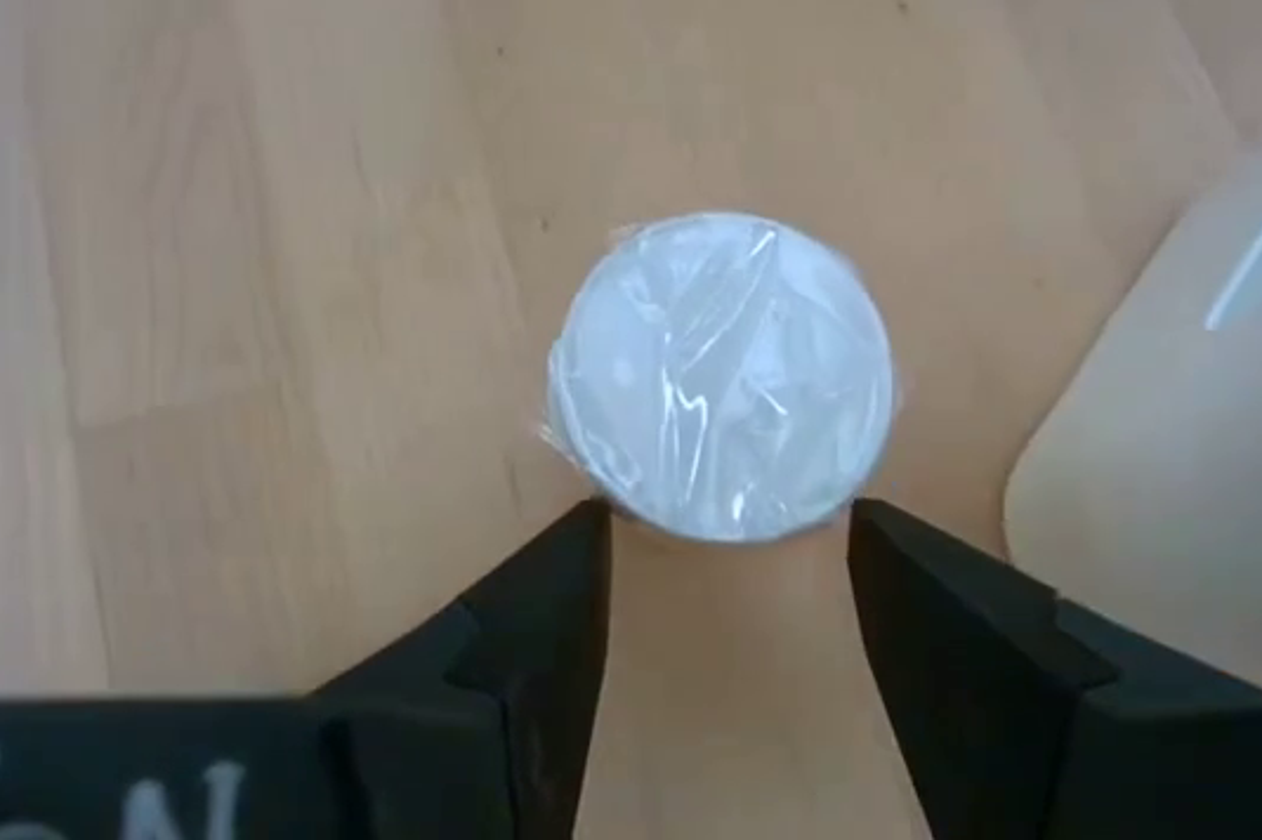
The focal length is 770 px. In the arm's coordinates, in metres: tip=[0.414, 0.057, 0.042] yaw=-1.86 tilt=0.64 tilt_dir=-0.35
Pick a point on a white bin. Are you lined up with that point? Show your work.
White bin: pixel (1213, 494)
Where the gripper would land if lowered vertically: (735, 546)
Offset right in the image ~ 0.062 m
Offset up in the image ~ 0.005 m
Image right, in the arm's axes = (cos(yaw), sin(yaw)) = (cos(-1.86), sin(-1.86)) = (-0.285, -0.958)
Image up, in the arm's axes = (-sin(yaw), cos(yaw)) = (0.958, -0.285)
Move = offset right * image right + offset up * image up = 0.062 * (-0.285, -0.958) + 0.005 * (0.958, -0.285) = (-0.013, -0.061) m
New position = tip + move = (0.414, 0.057) + (-0.013, -0.061) = (0.401, -0.004) m
Length of the move = sqrt((-0.013)**2 + (-0.061)**2) = 0.062 m
Lined up (within 0.02 m)? 0.062 >= 0.02, so no
